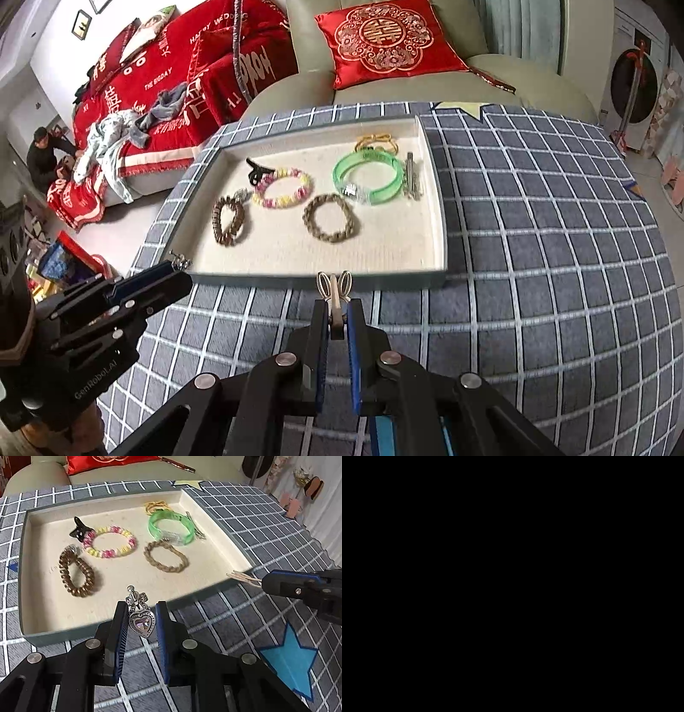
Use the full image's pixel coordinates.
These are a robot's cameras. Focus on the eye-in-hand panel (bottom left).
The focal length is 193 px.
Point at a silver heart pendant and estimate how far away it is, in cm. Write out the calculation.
Position in the image: (142, 620)
Opposite edges: (137, 591), (144, 638)
Span in pixels = sqrt((144 - 137)**2 + (638 - 591)**2) = 48 px
Real span ~ 3.3 cm
Distance from the camera = focal length * real span / span in pixels = 193 * 3.3 / 48 = 13.3 cm
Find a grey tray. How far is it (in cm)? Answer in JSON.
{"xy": [28, 634], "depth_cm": 14.2}
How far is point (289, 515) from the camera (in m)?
0.431
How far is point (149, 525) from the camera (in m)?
0.293
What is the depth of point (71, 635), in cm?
16.5
